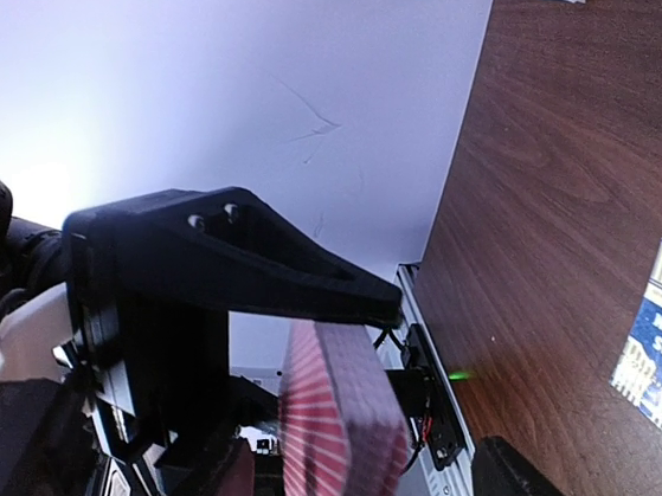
The distance between the lens and the point at (651,463) is 16 cm.
The photo places the point at (423,354) at a depth of 49 cm.
Relative to the camera, the point at (584,373) is deeper than the point at (371,488) by 16 cm.
